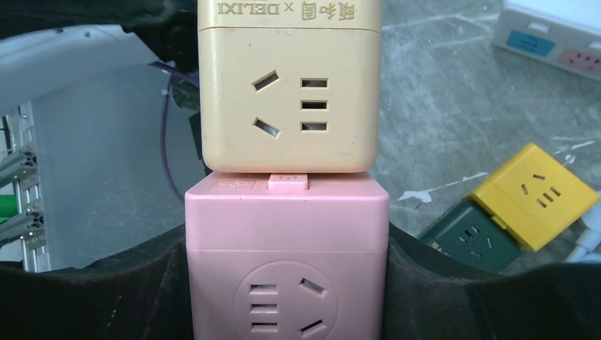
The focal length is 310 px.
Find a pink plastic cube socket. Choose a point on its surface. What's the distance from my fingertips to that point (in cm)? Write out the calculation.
Where the fingertips would meet: at (294, 207), depth ≈ 14.9 cm
Pink plastic cube socket: at (287, 262), depth ≈ 8.5 cm
Ahead = object depth - fingertip depth = 8.5 - 14.9 = -6.4 cm
Right of the fingertips ≈ 0.1 cm
Down from the fingertips ≈ 0.7 cm
Straight-line distance = √(ahead² + right² + down²) = √((-6.4)² + 0.1² + 0.7²) = 6.4 cm
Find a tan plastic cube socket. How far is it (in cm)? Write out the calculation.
Location: (287, 92)
Opposite edges: (200, 86), (378, 86)
Span in pixels = 378 - 200 = 178 px
True span ≈ 5.2 cm
Depth = focal length · true span / span in pixels = 310 · 5.2 / 178 = 9.1 cm
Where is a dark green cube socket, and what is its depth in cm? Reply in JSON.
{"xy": [471, 237], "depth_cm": 24.3}
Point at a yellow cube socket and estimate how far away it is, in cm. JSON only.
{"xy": [533, 193], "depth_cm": 22.5}
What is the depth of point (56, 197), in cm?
55.4
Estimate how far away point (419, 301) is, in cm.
6.4
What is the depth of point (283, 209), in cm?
8.3
